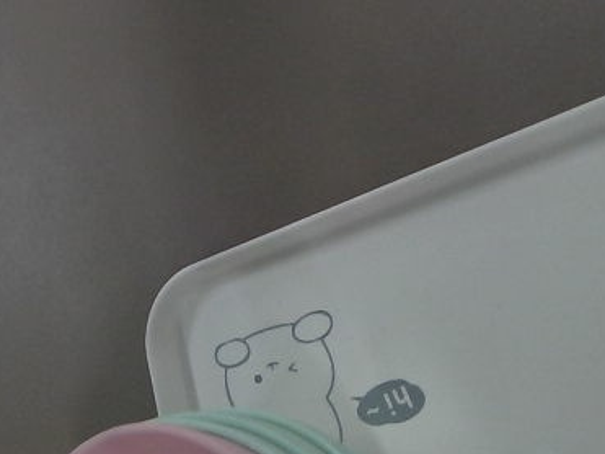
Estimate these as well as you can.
How far back from the lens is point (604, 242)? [millimetres]
273

Find which of point (516, 293) and point (242, 451) lies farther from the camera.
point (516, 293)

Report the depth value at point (494, 31). [millimetres]
303

What distance separates point (374, 151) from point (242, 451)? [millimetres]
147

Please tell me the depth of point (553, 433) as seen from the camera. [millimetres]
272

